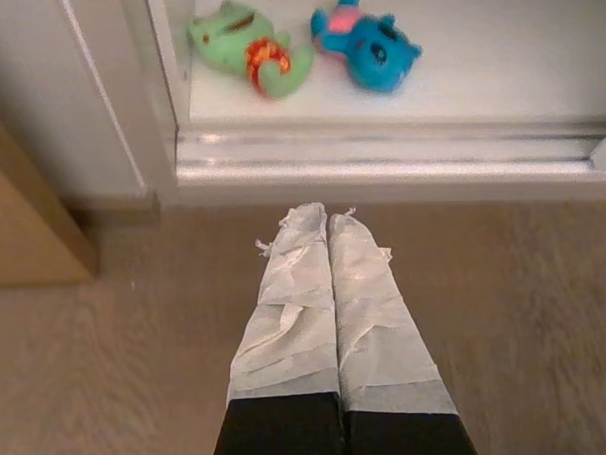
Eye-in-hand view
Query: Does the blue plush toy seen at (355, 35) appear to the left or to the right of the green toy seen at (239, 42) in the frame?
Result: right
Query: Compared with 6 inches, is the green toy seen at (239, 42) narrower? (yes/no)
Result: Yes
